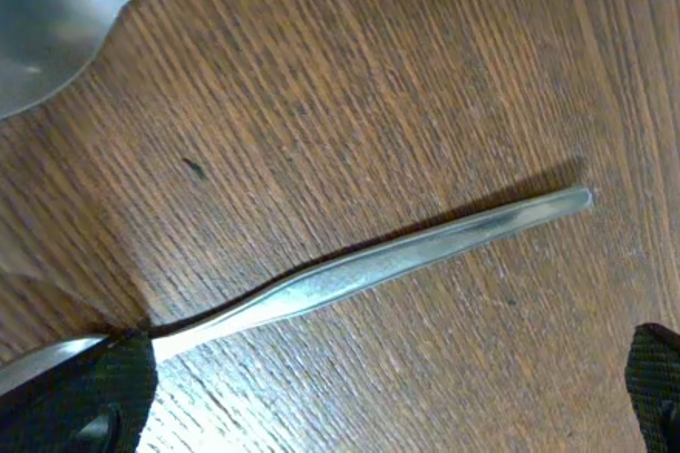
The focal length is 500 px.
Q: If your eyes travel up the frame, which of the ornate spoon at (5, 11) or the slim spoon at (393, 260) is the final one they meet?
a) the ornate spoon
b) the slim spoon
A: a
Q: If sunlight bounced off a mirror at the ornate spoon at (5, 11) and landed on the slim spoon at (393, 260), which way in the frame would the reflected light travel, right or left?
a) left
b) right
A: b
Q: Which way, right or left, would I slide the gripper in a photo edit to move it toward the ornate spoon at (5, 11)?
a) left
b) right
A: a
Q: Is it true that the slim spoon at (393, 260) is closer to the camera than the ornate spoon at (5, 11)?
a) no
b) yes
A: a
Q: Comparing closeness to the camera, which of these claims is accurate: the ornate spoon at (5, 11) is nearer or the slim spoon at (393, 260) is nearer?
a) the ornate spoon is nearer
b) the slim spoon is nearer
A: a
